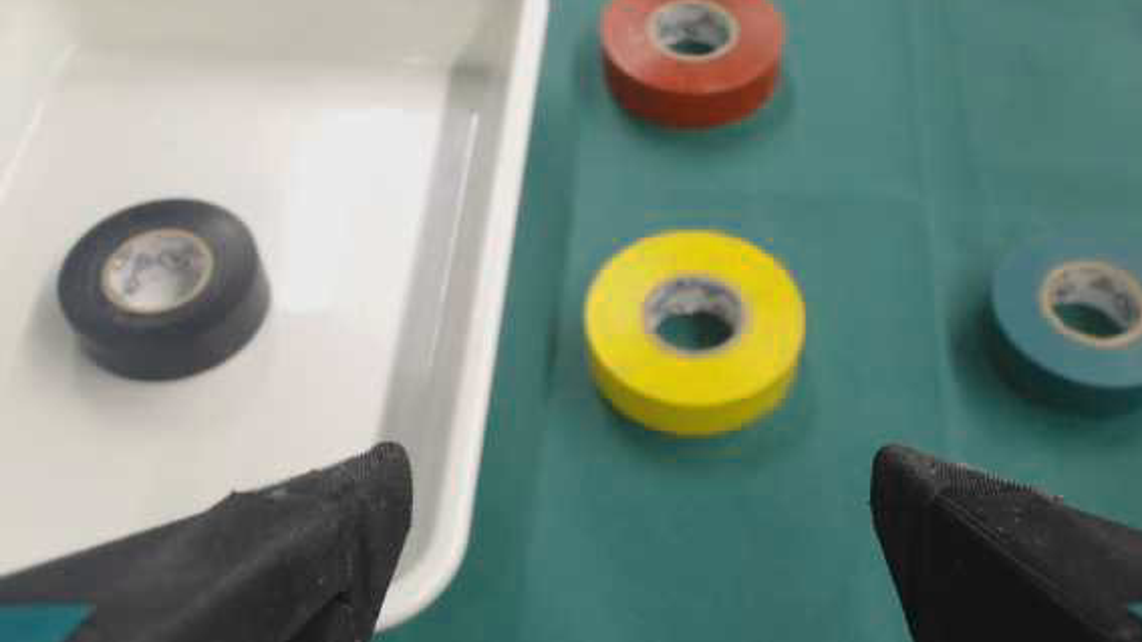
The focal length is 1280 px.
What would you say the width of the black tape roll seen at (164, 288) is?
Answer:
2.6 in.
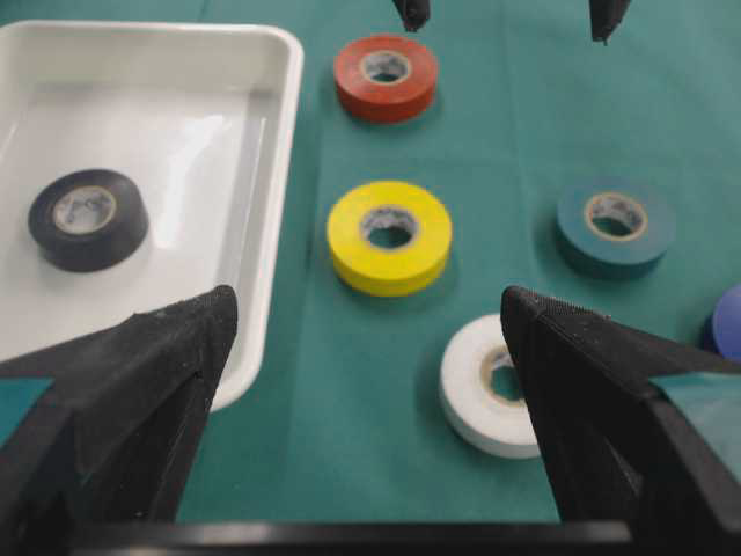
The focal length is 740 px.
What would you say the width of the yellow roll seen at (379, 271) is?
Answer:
2.9 in.
